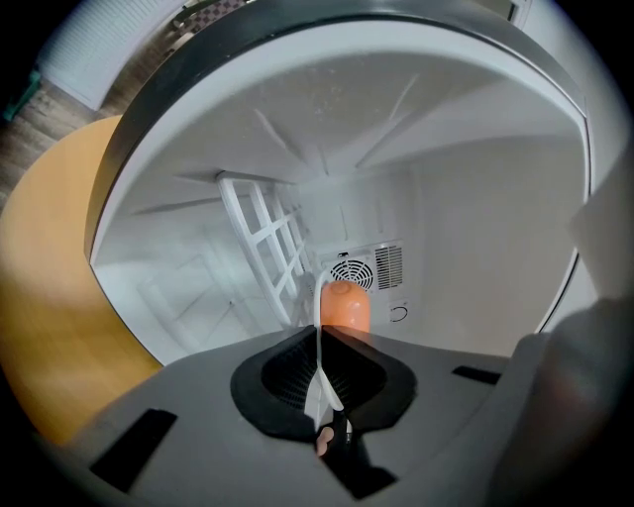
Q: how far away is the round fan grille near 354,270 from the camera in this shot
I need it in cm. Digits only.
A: 25.5
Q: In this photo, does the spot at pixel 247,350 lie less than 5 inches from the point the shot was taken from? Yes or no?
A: Yes.
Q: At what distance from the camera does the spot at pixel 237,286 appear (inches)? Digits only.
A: 11.5
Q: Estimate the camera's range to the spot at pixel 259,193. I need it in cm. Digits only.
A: 8.7
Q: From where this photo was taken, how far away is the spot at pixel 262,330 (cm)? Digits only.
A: 34.4
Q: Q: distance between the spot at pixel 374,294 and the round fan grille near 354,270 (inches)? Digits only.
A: 2.9
